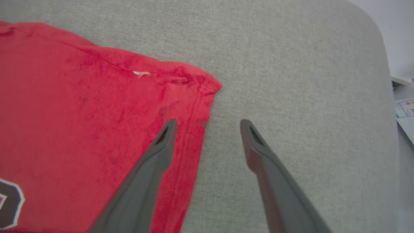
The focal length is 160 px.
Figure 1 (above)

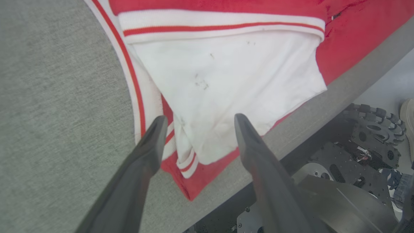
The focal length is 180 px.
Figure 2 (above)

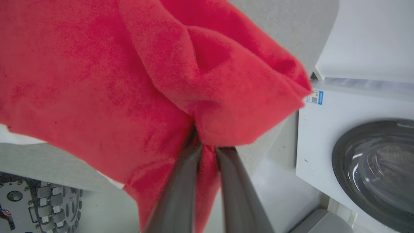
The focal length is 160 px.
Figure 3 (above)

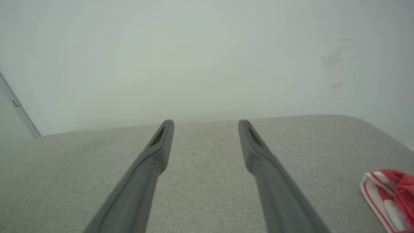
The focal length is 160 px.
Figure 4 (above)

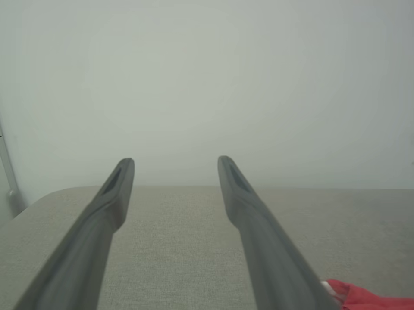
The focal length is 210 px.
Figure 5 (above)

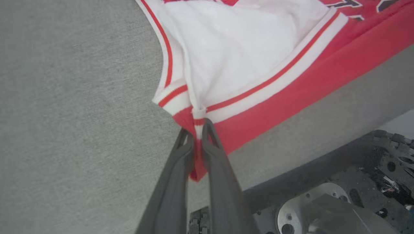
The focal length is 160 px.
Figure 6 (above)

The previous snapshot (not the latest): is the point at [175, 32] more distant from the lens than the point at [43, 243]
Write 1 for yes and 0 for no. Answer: 1
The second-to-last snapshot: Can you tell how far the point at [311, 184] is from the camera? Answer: 75.4 centimetres
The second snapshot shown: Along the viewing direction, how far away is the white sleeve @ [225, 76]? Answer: 13.7 centimetres
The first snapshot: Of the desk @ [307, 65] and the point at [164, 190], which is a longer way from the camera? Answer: The desk @ [307, 65]
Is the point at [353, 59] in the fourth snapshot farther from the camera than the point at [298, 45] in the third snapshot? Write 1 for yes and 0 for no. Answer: 1
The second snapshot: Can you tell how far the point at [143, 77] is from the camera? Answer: 13.3 centimetres
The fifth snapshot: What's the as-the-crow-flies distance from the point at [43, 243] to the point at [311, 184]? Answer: 75.5 centimetres
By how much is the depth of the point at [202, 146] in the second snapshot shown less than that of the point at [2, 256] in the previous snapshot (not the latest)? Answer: 15.5 centimetres
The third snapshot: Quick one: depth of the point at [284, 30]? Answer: 21.2 centimetres
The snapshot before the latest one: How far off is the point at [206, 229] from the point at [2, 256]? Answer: 32.5 centimetres
